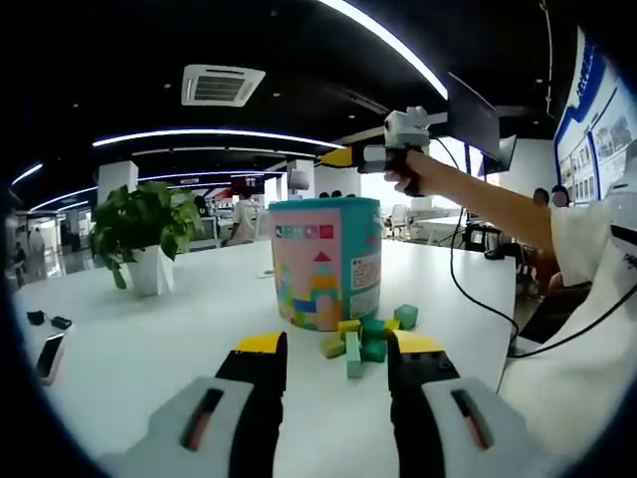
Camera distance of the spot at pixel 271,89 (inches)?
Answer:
It's 100 inches away.
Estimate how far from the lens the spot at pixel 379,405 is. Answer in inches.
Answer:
Approximately 6 inches.
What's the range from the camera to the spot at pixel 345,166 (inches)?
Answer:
Around 13 inches.
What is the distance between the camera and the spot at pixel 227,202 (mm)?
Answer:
About 5678 millimetres from the camera.
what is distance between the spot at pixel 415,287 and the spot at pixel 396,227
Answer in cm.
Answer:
Roughly 436 centimetres.
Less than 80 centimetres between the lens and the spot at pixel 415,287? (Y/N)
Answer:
Y
